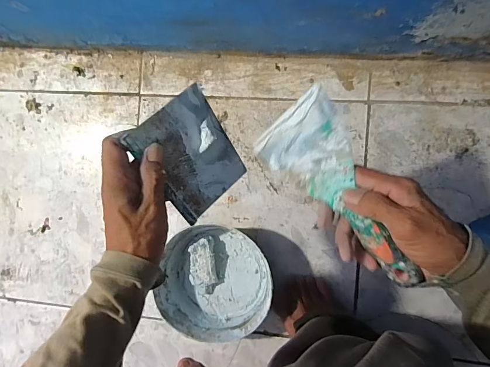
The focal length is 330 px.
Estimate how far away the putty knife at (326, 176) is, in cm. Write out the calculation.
Edges: (286, 109), (417, 285)
Actual size across the view ≈ 21.2 cm
Size in pixels = √((417 − 286)² + (285 − 109)²) = 219 px
Depth = focal length × actual size / size in pixels = 330 × 21.2 / 219 = 31.9 cm
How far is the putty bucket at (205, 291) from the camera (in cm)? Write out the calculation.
Edges: (153, 290), (273, 289)
Actual size across the view ≈ 19.8 cm
Size in pixels = √((273 − 153)² + (290 − 289)²) = 120 px
Depth = focal length × actual size / size in pixels = 330 × 19.8 / 120 = 54.5 cm
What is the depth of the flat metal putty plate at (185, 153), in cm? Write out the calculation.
Edges: (157, 111), (215, 201)
Actual size across the view ≈ 10.9 cm
Size in pixels = √((215 − 157)² + (201 − 111)²) = 107 px
Depth = focal length × actual size / size in pixels = 330 × 10.9 / 107 = 33.6 cm
